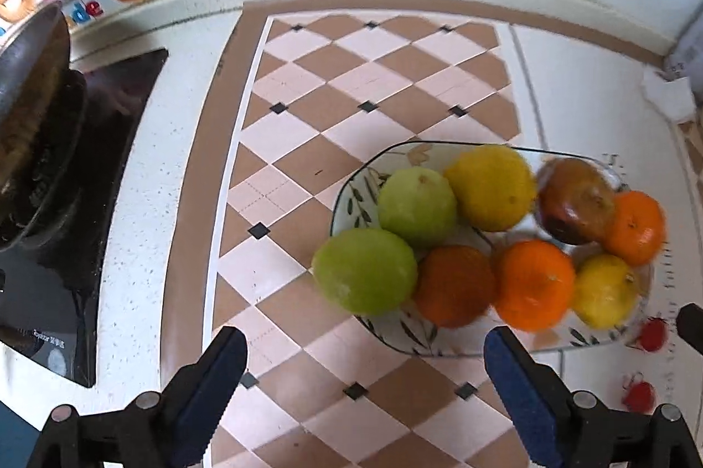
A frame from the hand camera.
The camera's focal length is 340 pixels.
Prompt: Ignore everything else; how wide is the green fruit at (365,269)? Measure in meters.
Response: 0.058 m

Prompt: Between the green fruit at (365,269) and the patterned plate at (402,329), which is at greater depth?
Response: The patterned plate

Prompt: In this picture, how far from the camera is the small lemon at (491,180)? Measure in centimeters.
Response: 20.3 cm

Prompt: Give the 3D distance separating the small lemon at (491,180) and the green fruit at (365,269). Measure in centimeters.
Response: 9.8 cm

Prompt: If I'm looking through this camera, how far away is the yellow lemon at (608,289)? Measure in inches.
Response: 7.3 in

